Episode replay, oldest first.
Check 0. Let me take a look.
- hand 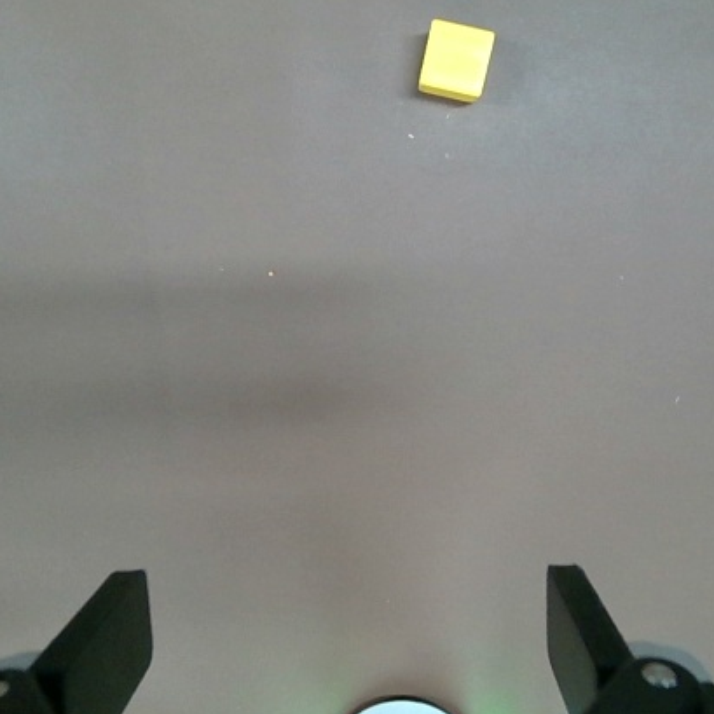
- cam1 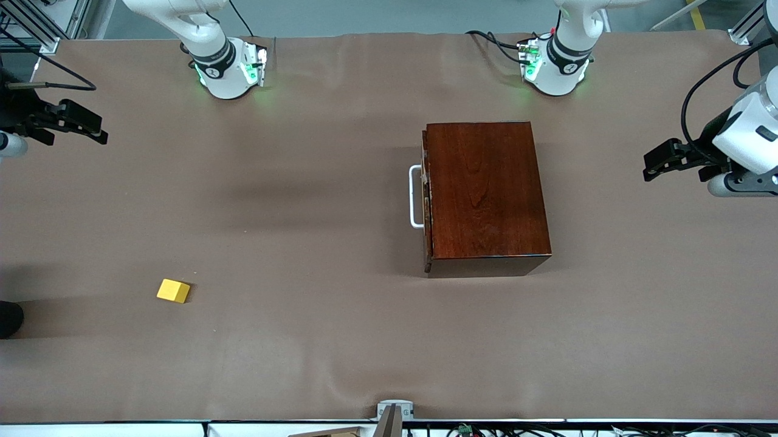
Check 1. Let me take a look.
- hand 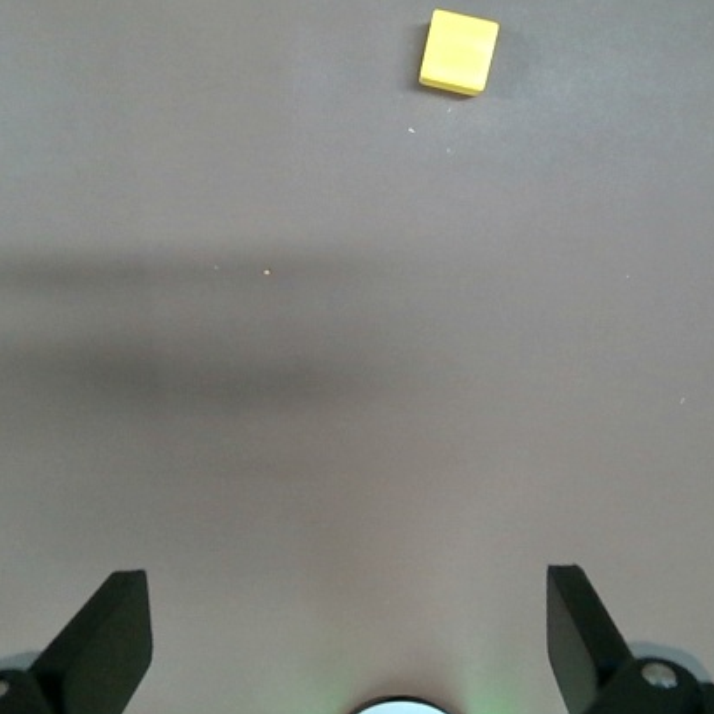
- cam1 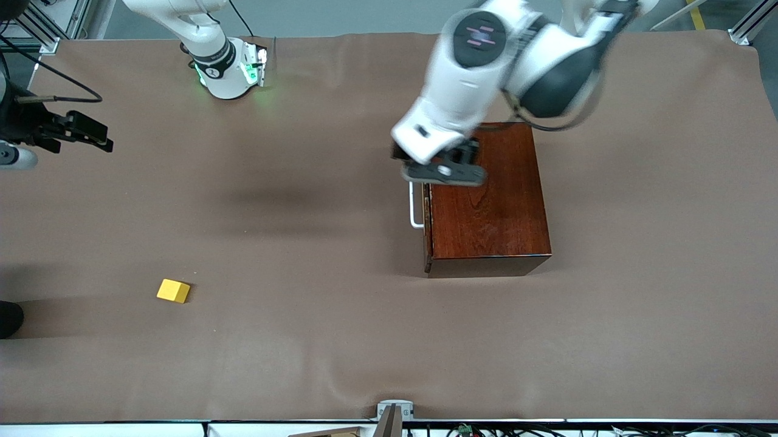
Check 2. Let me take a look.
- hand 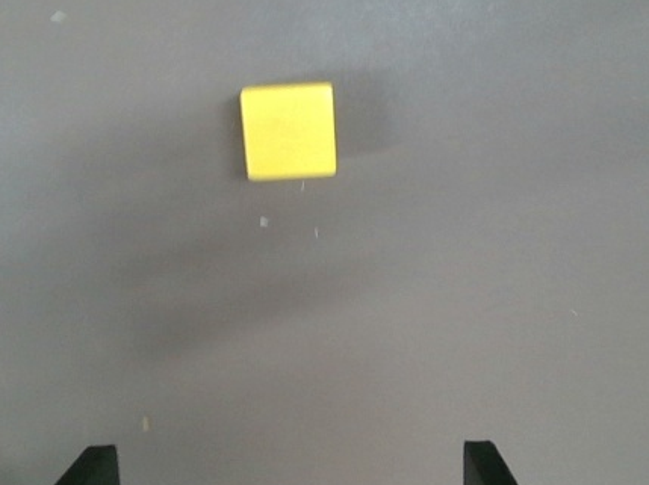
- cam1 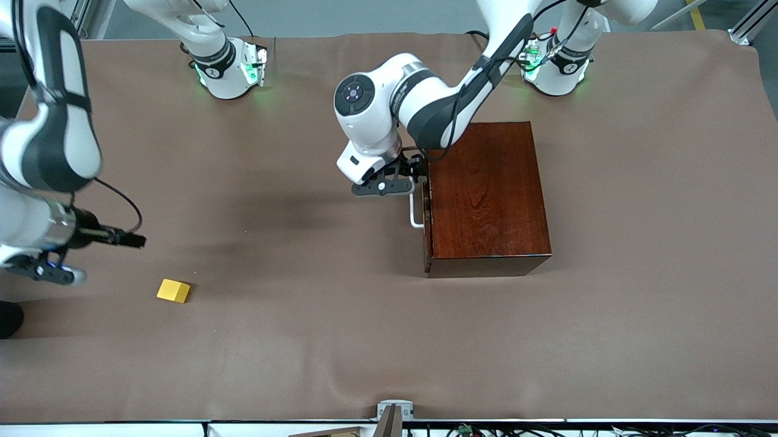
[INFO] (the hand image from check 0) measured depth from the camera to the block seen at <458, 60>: 53 cm
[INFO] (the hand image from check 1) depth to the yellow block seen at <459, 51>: 51 cm
